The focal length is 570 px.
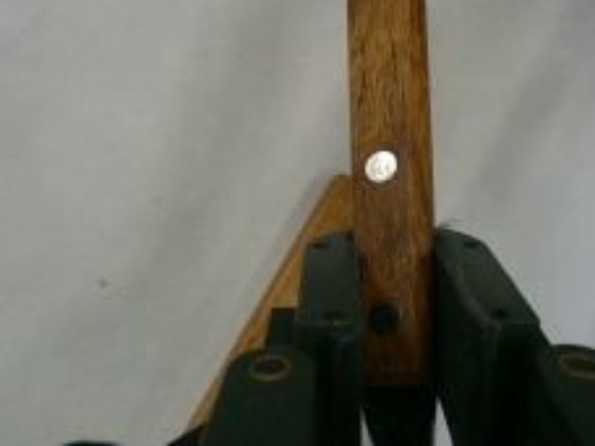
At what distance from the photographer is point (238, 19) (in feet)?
0.541

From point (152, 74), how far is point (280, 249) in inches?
2.29

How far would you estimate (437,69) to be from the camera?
0.572 feet

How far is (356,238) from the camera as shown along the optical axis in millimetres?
89

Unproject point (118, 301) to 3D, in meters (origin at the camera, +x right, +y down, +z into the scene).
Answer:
(-0.042, 0.019, 0.138)

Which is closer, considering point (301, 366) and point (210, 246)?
point (301, 366)

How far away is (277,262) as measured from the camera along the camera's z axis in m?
0.149

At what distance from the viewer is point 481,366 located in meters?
0.067

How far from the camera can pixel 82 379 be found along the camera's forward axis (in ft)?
0.435

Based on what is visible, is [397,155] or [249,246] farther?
[249,246]

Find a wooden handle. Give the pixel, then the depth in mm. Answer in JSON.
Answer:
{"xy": [390, 82], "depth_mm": 91}

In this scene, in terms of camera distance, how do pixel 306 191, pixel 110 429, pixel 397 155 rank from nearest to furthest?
pixel 397 155
pixel 110 429
pixel 306 191

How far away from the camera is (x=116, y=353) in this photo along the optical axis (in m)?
0.135

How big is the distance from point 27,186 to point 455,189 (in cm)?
11.4

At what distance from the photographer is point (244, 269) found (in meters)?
0.146

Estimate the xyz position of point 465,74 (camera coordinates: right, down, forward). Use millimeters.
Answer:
(53, -47, 176)

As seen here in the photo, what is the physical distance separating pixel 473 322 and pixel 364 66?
0.154 ft

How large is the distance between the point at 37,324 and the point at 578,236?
15.2cm
